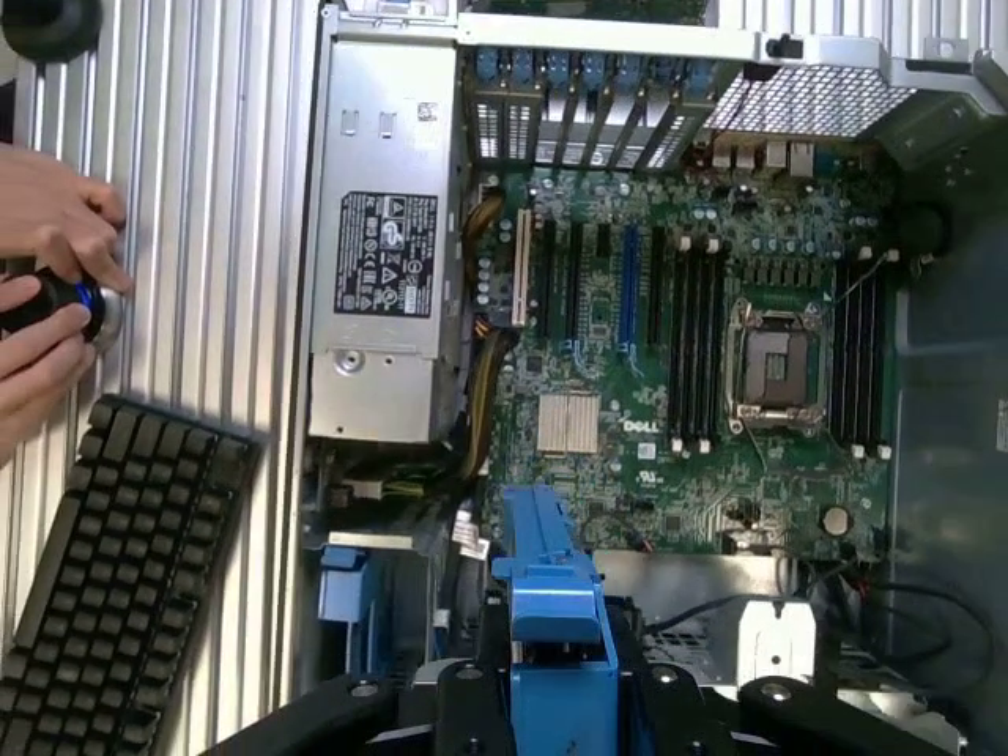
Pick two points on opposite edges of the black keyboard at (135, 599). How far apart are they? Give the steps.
Actual span ≈ 12.7 cm
Edge pixels: (39, 565), (200, 623)
Apparent span = √((200 − 39)² + (623 − 565)²) = 171 px
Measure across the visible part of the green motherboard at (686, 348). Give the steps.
Actual span ≈ 29.1 cm
Edge pixels: (686, 172), (686, 552)
Apparent span = 552 − 172 = 380 px
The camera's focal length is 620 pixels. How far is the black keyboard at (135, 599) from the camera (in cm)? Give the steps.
Depth = focal length × actual span ÷ apparent span = 620 × 12.7 ÷ 171 = 46.0 cm
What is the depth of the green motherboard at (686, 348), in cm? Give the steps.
Depth = focal length × actual span ÷ apparent span = 620 × 29.1 ÷ 380 = 47.5 cm
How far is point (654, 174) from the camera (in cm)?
47.9
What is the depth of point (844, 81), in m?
0.348
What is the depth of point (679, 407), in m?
0.469
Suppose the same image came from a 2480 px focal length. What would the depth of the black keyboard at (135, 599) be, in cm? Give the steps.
Depth = focal length × actual span ÷ apparent span = 2480 × 12.7 ÷ 171 = 184.2 cm
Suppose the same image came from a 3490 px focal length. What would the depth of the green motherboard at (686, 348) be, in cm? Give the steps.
Depth = focal length × actual span ÷ apparent span = 3490 × 29.1 ÷ 380 = 267.3 cm
